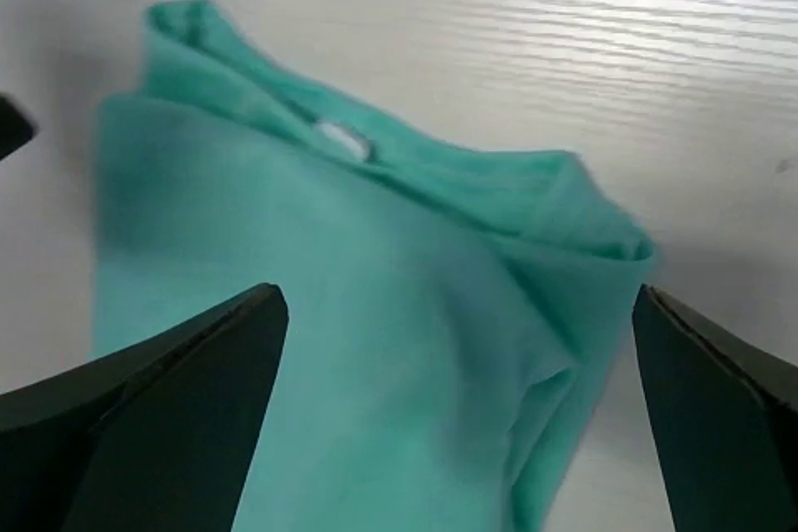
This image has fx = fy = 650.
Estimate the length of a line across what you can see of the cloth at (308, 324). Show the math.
Actual span ≈ 22.7 cm
Endpoints: (96, 235), (578, 437)
Span in pixels = sqrt((578 - 96)^2 + (437 - 235)^2) = 523 px
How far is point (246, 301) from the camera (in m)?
0.130
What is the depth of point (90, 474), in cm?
7.7
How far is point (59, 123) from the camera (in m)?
0.314
